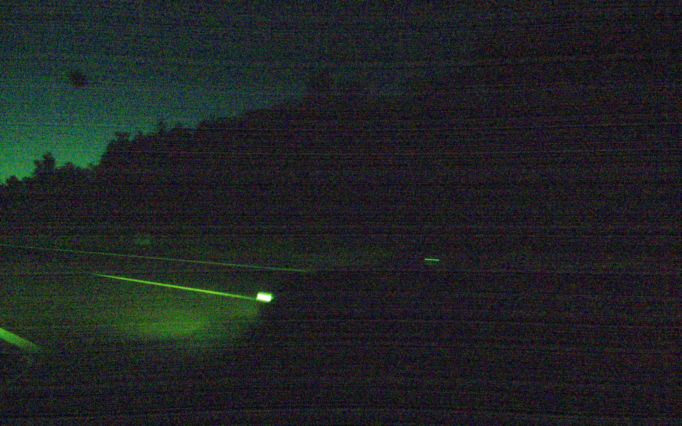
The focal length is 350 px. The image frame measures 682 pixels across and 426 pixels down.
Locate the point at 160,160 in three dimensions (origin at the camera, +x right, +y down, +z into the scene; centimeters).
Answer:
(-2232, -697, 4296)

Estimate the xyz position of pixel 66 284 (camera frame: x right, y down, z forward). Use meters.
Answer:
(-7.05, 1.60, 8.94)

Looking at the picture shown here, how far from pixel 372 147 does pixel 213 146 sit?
20771 millimetres

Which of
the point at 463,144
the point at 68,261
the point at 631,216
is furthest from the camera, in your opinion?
the point at 463,144

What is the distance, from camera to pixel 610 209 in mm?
13711

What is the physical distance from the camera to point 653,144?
1506 centimetres

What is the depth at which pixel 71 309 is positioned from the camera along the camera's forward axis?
631cm

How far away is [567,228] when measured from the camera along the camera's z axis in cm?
1376

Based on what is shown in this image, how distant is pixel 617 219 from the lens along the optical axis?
13272 millimetres

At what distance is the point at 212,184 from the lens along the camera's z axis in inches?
1185

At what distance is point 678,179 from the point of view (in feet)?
44.3

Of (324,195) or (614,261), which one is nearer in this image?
(614,261)

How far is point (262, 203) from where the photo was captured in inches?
963

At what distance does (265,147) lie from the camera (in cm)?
3766

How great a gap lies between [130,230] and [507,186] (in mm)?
27892

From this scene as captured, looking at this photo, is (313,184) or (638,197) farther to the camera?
(313,184)

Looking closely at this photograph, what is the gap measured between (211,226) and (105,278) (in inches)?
592

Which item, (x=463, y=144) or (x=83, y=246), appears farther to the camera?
(x=463, y=144)

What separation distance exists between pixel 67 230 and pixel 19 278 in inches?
1215

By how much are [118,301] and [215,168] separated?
2397 cm

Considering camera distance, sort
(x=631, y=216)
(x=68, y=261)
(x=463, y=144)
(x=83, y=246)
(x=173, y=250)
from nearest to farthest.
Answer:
1. (x=631, y=216)
2. (x=68, y=261)
3. (x=173, y=250)
4. (x=83, y=246)
5. (x=463, y=144)

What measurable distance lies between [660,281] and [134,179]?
45.7m

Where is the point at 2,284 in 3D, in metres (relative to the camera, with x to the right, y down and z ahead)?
(-8.71, 1.61, 8.96)
